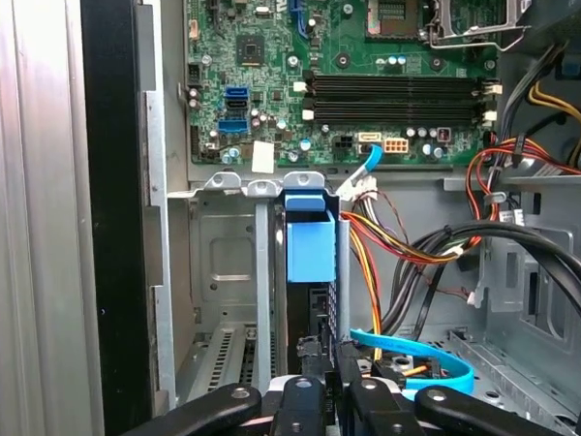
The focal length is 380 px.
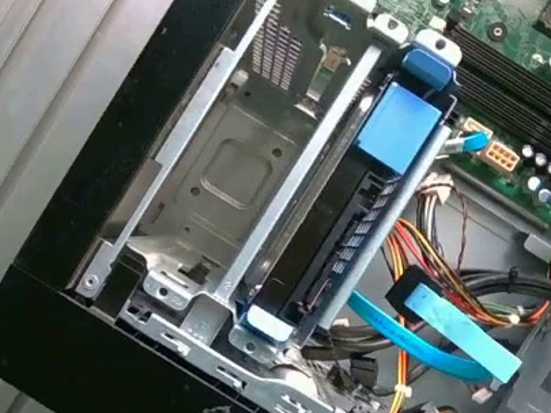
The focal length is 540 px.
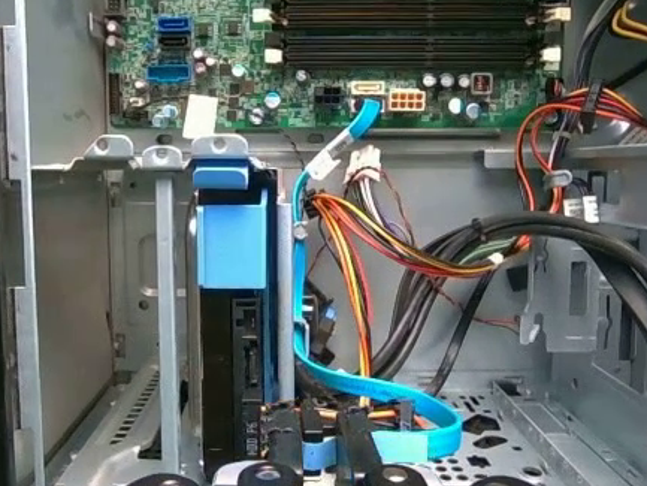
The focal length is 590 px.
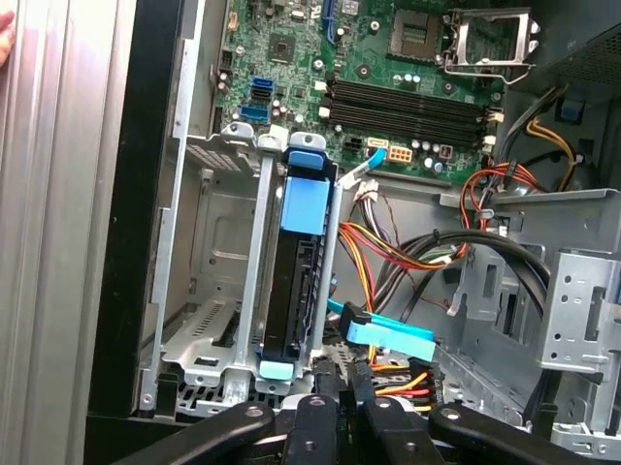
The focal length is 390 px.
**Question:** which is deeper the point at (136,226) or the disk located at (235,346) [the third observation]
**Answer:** the point at (136,226)

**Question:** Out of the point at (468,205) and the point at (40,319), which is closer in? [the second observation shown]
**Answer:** the point at (40,319)

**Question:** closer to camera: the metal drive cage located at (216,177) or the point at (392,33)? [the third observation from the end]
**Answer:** the point at (392,33)

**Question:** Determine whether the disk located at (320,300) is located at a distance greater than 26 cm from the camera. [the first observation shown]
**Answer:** no

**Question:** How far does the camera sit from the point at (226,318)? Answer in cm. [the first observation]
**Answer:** 32.7 cm

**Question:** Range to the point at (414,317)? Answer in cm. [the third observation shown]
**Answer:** 29.5 cm

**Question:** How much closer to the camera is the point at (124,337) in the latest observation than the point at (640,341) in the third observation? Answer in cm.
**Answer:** 17.2 cm

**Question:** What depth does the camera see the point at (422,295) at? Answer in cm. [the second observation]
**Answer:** 14.9 cm

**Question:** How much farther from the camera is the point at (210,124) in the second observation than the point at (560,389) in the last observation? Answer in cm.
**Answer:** 12.1 cm

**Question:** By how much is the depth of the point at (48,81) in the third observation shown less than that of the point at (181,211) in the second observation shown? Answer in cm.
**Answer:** 10.0 cm

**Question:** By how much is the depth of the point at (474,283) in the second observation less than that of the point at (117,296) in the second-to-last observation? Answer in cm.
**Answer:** 4.8 cm

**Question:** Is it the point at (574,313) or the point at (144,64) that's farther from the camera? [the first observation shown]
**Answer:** the point at (574,313)

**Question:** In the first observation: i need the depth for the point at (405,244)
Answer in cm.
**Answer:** 26.4 cm

